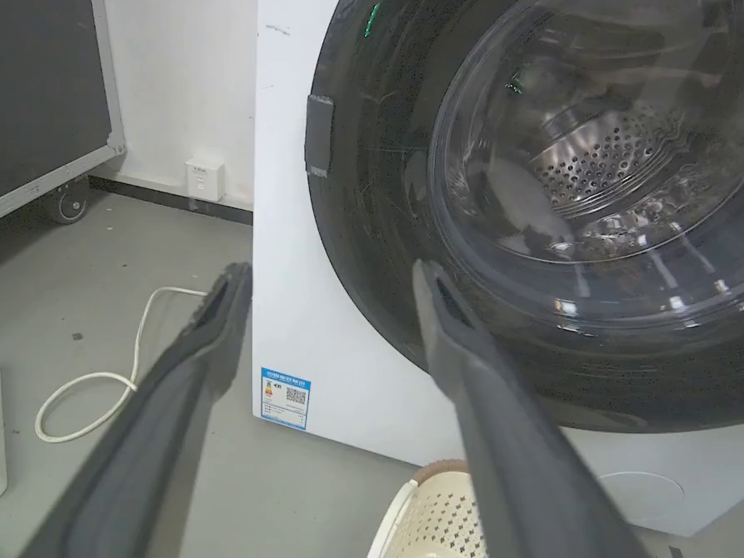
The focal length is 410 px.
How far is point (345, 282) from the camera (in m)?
0.387
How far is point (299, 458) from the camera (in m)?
0.578
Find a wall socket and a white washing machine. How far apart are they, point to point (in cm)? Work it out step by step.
Wall socket: pixel (204, 167), depth: about 103.5 cm
White washing machine: pixel (571, 126), depth: about 33.3 cm
Offset across the image: about 53.9 cm
Depth offset = 103.5 - 33.3 = 70.2 cm
Distance = sqrt(offset across the image^2 + depth offset^2) = sqrt(53.9^2 + 70.2^2) = 88.5 cm
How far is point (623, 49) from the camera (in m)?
0.289
